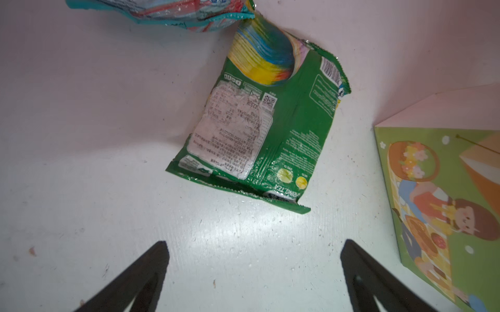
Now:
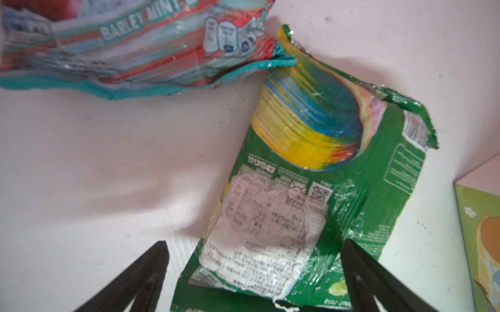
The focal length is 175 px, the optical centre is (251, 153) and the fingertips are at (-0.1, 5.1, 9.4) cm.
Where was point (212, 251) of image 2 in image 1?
[196, 138]
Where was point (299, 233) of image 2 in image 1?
[255, 125]
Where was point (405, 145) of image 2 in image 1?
[322, 77]
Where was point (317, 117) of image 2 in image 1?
[267, 51]
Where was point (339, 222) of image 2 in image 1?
[281, 120]
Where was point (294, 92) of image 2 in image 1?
[253, 35]
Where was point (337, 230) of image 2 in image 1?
[281, 125]
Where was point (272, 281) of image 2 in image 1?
[237, 161]
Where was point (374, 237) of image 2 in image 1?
[306, 138]
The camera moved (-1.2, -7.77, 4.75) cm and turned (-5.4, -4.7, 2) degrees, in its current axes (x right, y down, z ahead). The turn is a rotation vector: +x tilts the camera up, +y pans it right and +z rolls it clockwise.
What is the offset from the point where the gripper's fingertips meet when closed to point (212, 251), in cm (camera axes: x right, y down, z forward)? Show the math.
Same point in image 1: (196, 138)
Lens distortion: small
Corrected for the turn = (196, 138) rotated by (5.4, 4.7, -2) degrees = (210, 123)
Disparity in y = 123 - 251 = -128 px
Pixels from centre = 123 - 153 = -30 px
Depth = (focal length × move down - pixels from centre × move ahead) / disparity = (175 × (-7.77) - (-30) × 4.75) / (-128) = (-1359.75 - (-142.5)) / (-128) = -1217.25 / (-128) = 9.5 cm
Right of the camera ≈ -2.2 cm
Down from the camera ≈ 5.0 cm
From the fingertips = (right, down, depth) - fingertips = (-2.2, 5.0, 9.5) - (-0.1, 5.1, 9.4) = (-2.1, -0.1, 0.1) cm
Between the fingers? maybe
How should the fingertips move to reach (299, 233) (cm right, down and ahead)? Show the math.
Same point in image 1: (255, 125)
Lens distortion: small
Corrected for the turn = (255, 125) rotated by (5.4, 4.7, -2) degrees = (268, 107)
Disparity in y = 107 - 233 = -126 px
Pixels from centre = 107 - 153 = -46 px
Depth = (focal length × move down - pixels from centre × move ahead) / disparity = (175 × (-7.77) - (-46) × 4.75) / (-126) = (-1359.75 - (-218.5)) / (-126) = -1141.25 / (-126) = 9.1 cm
Right of the camera ≈ 2.5 cm
Down from the camera ≈ 3.9 cm
From the fingertips = (right, down, depth) - fingertips = (2.5, 3.9, 9.1) - (-0.1, 5.1, 9.4) = (2.6, -1.2, -0.3) cm
Between the fingers? maybe
